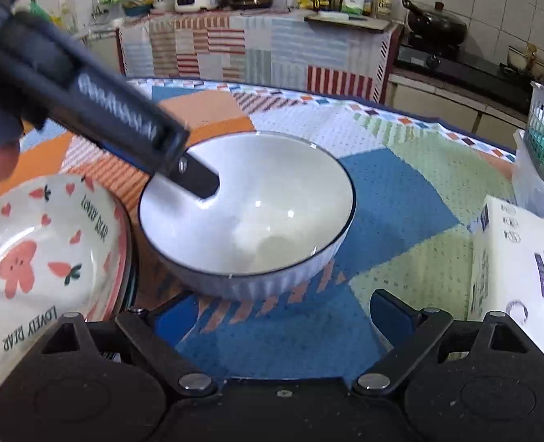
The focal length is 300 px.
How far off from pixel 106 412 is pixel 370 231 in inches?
8.13

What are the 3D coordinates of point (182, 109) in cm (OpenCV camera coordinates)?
(-12.1, -15.0, 37.9)

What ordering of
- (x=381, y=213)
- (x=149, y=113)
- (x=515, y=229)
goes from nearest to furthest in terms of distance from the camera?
(x=149, y=113) < (x=515, y=229) < (x=381, y=213)

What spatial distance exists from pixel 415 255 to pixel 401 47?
3.366 feet

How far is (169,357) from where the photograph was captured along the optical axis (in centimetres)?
6.5

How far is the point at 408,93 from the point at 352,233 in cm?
95.5

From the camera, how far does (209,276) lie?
12.2cm

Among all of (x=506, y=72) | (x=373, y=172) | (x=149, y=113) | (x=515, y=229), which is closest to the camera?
(x=149, y=113)

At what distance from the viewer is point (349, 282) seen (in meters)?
0.188

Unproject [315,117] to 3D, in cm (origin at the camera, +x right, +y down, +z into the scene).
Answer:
(5.1, -12.4, 34.6)

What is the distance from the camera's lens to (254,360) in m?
0.154

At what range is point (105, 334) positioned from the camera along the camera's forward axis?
0.077 m

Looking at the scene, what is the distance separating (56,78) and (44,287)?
0.153 m

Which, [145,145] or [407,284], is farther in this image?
[407,284]

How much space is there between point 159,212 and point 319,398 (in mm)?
142

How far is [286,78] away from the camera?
110.6cm

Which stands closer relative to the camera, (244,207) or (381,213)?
(244,207)

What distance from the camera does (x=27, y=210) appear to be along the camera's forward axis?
193mm

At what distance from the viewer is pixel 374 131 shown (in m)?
0.326

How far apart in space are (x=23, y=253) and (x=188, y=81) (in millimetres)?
392

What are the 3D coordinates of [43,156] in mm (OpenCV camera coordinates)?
(-323, -93, 330)

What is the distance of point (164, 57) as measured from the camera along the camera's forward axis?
1255mm

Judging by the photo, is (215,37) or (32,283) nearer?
(32,283)
